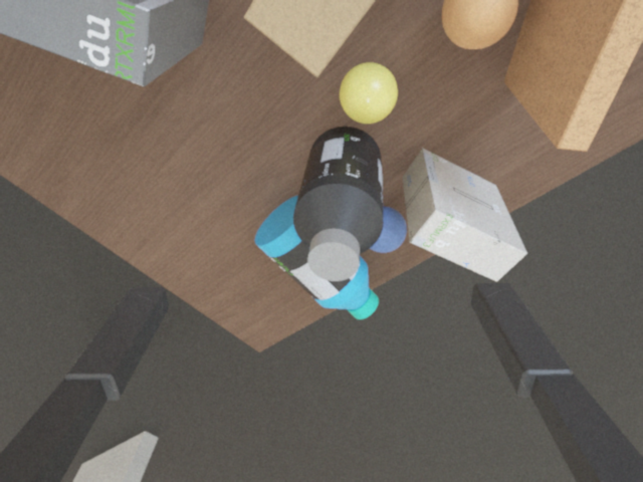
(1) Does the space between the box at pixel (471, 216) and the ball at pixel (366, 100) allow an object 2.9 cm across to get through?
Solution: yes
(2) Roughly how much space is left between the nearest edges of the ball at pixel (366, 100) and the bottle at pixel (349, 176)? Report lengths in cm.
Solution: 1.4 cm
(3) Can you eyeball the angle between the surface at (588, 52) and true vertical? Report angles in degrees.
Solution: 0 degrees
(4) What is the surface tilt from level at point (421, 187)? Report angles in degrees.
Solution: 90 degrees
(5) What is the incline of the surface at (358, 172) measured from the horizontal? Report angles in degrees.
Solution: 90 degrees
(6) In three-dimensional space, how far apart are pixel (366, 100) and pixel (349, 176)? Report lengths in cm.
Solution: 5.3 cm
